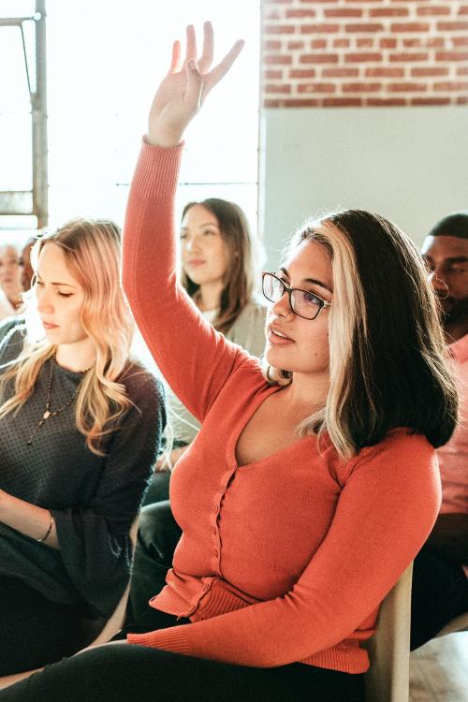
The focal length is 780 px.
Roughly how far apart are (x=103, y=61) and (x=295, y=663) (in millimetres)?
4079

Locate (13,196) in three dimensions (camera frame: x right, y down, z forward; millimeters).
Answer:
(-1313, -923, 4652)

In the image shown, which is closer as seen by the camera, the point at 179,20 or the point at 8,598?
the point at 8,598

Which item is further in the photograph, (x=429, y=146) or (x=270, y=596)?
(x=429, y=146)

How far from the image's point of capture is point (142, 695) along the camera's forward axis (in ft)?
3.63

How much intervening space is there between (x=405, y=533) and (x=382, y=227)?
49 centimetres

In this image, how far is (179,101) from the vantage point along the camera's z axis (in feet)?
4.32

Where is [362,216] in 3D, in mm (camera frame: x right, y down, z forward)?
(215, -224, 1305)

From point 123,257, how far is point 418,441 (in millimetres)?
612

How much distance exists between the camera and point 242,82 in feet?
14.5

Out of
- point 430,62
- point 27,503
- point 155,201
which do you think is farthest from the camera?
point 430,62

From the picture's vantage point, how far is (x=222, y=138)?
4.53 m

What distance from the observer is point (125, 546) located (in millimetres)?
1698

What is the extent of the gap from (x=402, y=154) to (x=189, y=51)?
2978mm

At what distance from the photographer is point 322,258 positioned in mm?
1326

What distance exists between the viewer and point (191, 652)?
1.22m

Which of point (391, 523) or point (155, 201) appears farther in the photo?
point (155, 201)

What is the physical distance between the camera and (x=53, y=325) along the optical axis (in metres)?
1.79

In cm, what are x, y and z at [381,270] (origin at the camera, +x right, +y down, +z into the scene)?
(24, -13, 125)

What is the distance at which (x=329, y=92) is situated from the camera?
13.4 ft

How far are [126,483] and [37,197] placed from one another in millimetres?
3348

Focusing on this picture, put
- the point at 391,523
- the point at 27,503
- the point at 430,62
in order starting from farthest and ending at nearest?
the point at 430,62 → the point at 27,503 → the point at 391,523

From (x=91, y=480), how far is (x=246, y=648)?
2.05ft
